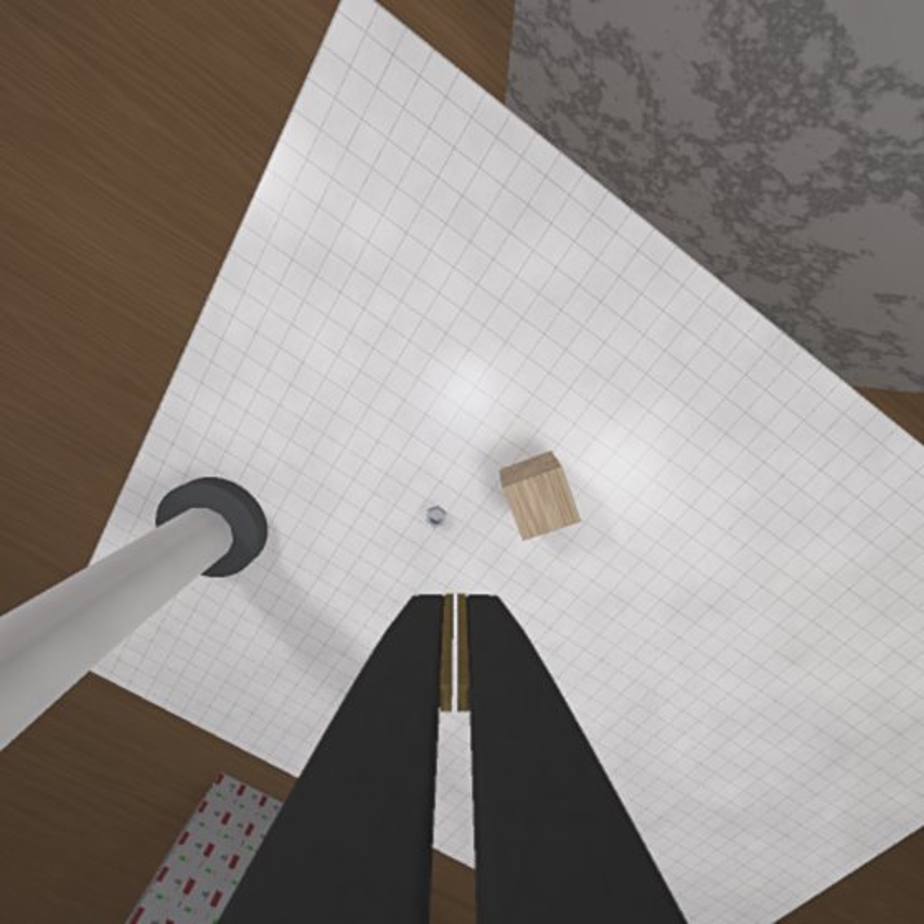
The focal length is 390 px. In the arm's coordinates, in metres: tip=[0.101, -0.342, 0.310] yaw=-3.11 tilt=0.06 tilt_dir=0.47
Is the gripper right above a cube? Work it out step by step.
Cube: at (538, 495)
Going straight down, the gripper lands at: (472, 419)
Gap right in the picture ≈ 0.050 m
Gap up in the picture ≈ -0.047 m
Picture right, in the arm's axes = (cos(yaw), sin(yaw)) = (cos(-3.11), sin(-3.11)) = (-1.000, -0.032)
Picture up, in the arm's axes = (-sin(yaw), cos(yaw)) = (0.032, -1.000)
Move = gap right × picture right + gap up × picture up = 0.050 × (-1.000, -0.032) + (-0.047) × (0.032, -1.000) = (-0.052, 0.045) m
Target = tip + move = (0.101, -0.342) + (-0.052, 0.045) = (0.049, -0.297) m
Length of the move = √((-0.052)² + 0.045²) = 0.069 m
Lined up (within 0.02 m)? 0.069 ≥ 0.02, so no
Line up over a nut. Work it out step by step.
Nut: at (436, 522)
Going straight down, the gripper lands at: (472, 419)
Gap right in the picture ≈ -0.030 m
Gap up in the picture ≈ -0.090 m
Picture right, in the arm's axes = (cos(yaw), sin(yaw)) = (cos(-3.11), sin(-3.11)) = (-1.000, -0.032)
Picture up, in the arm's axes = (-sin(yaw), cos(yaw)) = (0.032, -1.000)
Move = gap right × picture right + gap up × picture up = -0.030 × (-1.000, -0.032) + (-0.090) × (0.032, -1.000) = (0.027, 0.091) m
Target = tip + move = (0.101, -0.342) + (0.027, 0.091) = (0.128, -0.251) m
Length of the move = √(0.027² + 0.091²) = 0.095 m
Already lined up (within 0.02 m)? 0.095 ≥ 0.02, so no
